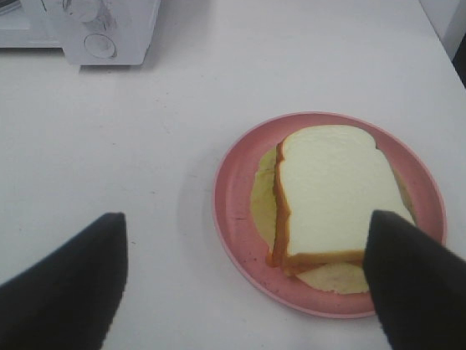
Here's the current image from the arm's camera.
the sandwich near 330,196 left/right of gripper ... right
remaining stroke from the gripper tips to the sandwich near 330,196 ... 21 cm
